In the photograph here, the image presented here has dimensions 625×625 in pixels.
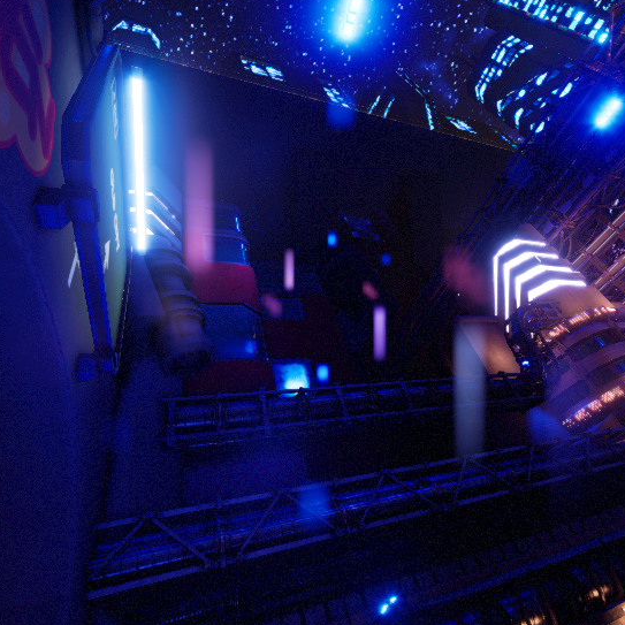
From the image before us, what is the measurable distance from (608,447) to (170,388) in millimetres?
26997

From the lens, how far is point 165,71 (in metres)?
58.8

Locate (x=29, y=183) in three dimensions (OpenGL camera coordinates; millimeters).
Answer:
(-4588, 2117, -6108)

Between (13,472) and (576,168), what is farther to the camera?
(576,168)

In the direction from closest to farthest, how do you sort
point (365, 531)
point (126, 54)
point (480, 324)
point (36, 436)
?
point (36, 436), point (365, 531), point (480, 324), point (126, 54)

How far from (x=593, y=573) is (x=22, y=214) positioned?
27.4 m

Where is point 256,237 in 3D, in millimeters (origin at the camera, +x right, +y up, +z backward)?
(-9910, 13534, -65583)

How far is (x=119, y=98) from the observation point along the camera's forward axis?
1053 centimetres

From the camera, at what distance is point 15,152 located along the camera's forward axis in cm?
552

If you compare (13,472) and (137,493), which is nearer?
(13,472)

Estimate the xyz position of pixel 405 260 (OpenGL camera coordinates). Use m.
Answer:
(19.85, 11.17, -76.64)

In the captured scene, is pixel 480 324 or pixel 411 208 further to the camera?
pixel 411 208

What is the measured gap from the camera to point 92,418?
491 inches

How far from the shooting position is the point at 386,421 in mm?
24860

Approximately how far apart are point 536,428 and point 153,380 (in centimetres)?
3580

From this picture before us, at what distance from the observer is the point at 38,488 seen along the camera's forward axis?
10.3 metres

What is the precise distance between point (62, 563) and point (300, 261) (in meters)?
42.5

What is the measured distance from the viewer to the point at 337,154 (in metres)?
69.7

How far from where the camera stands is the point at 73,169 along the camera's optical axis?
6569mm

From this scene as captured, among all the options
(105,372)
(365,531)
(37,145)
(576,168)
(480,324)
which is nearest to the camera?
(37,145)

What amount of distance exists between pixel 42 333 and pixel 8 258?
2.21 m

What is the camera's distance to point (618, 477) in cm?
2292

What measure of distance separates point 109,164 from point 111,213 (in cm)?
129
